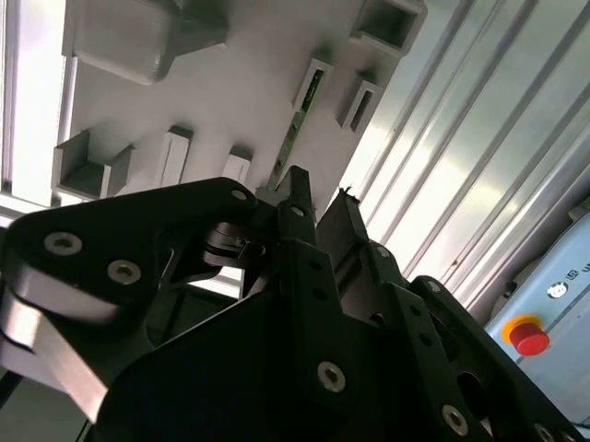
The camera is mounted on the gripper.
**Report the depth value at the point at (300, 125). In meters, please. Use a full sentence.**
From where the picture was taken, the point at (300, 125) is about 0.27 meters away.

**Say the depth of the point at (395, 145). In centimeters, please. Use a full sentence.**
The point at (395, 145) is at a depth of 29 centimeters.

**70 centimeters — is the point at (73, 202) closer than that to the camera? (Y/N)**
Y

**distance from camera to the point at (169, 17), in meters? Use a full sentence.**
Seen from the camera, the point at (169, 17) lies at a depth of 0.12 meters.

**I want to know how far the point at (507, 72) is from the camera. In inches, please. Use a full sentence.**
The z-distance from the camera to the point at (507, 72) is 10 inches.

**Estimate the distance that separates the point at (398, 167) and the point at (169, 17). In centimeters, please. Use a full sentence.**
Measured in 3D, the distance from the point at (398, 167) to the point at (169, 17) is 22 centimeters.

